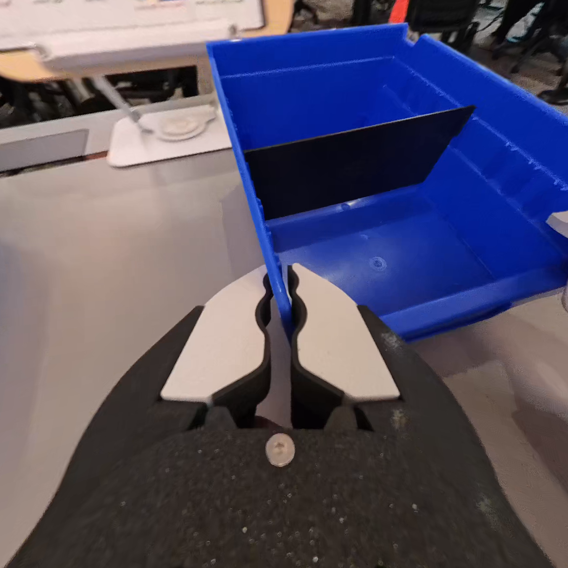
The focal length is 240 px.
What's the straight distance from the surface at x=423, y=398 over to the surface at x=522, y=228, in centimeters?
approximately 20 centimeters
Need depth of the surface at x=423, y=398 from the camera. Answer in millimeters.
approximately 63 millimeters
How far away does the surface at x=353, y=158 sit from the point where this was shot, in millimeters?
approximately 204 millimeters
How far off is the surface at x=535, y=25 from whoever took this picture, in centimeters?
approximately 234 centimeters
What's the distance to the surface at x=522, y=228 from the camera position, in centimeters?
approximately 18 centimeters
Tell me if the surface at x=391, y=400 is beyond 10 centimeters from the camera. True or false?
false
